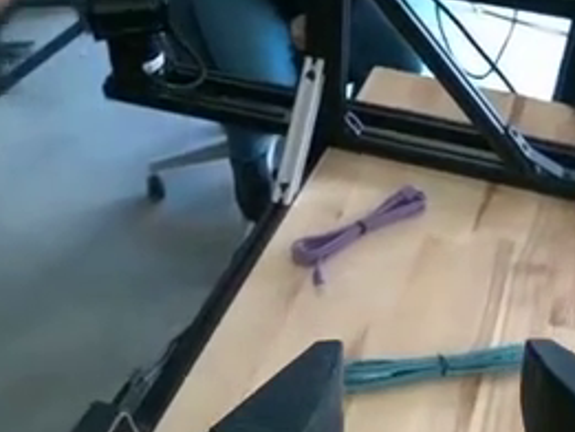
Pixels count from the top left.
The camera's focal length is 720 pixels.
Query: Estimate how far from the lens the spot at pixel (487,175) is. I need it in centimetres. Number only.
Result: 76.1
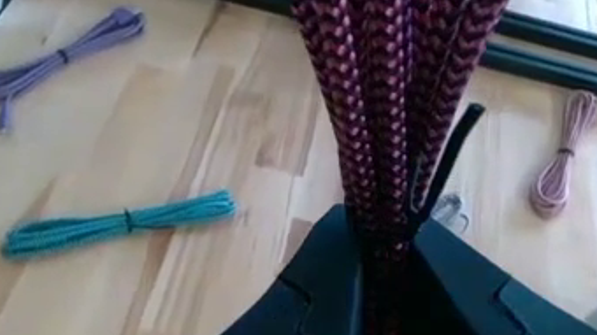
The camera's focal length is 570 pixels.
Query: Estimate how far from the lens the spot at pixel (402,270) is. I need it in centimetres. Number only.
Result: 8.8
